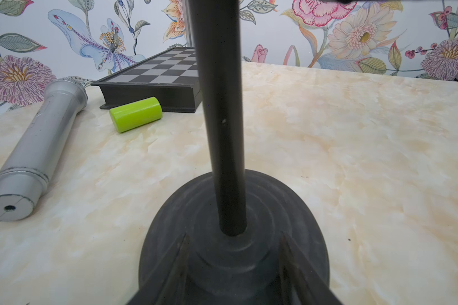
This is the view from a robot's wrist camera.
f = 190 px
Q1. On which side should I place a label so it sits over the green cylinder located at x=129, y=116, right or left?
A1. left

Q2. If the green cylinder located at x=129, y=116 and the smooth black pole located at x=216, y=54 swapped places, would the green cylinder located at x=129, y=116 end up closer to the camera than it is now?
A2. yes

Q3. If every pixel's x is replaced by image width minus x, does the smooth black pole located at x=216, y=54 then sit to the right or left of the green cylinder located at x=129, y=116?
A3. left

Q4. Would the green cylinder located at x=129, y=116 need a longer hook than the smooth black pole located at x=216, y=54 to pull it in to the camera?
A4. yes

